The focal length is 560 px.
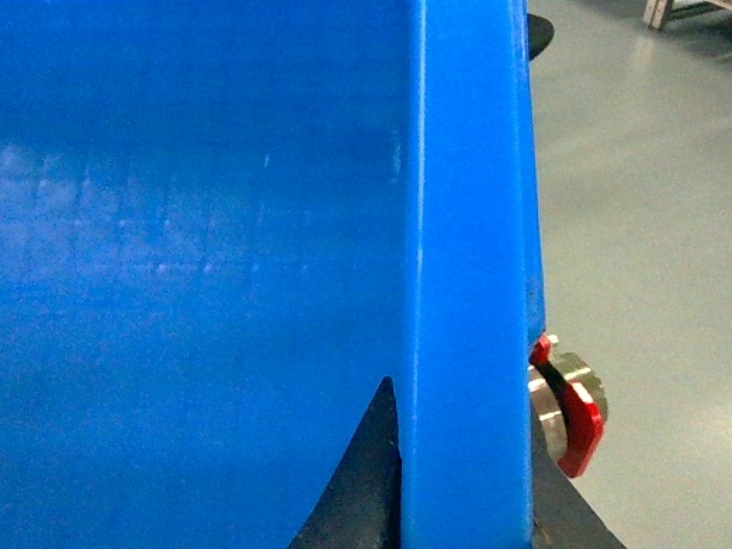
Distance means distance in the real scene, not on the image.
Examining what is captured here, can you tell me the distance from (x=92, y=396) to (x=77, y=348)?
0.02 meters

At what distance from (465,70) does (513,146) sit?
14 mm

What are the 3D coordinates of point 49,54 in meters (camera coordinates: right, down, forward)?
(-0.155, -0.108, 0.276)

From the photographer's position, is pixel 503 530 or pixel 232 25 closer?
pixel 503 530

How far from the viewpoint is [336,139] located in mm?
255

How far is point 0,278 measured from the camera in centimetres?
24.8

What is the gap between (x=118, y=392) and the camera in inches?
9.09

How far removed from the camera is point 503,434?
2.63 inches

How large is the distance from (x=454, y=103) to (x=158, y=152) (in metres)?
0.21

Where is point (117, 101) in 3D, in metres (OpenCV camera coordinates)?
(-0.118, -0.082, 0.268)

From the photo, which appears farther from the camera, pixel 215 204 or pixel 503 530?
pixel 215 204

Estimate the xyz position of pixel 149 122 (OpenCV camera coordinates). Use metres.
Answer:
(-0.101, -0.071, 0.264)

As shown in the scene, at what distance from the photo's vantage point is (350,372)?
0.23 meters

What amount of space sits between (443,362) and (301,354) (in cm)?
16.6

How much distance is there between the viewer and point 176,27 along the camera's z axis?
10.75 inches

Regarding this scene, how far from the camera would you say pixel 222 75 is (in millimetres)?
266

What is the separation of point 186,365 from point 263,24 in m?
0.16

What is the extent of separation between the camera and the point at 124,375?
233 millimetres

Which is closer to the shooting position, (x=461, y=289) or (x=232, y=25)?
(x=461, y=289)

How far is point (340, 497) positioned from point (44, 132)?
265 mm

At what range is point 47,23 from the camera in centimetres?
27.9
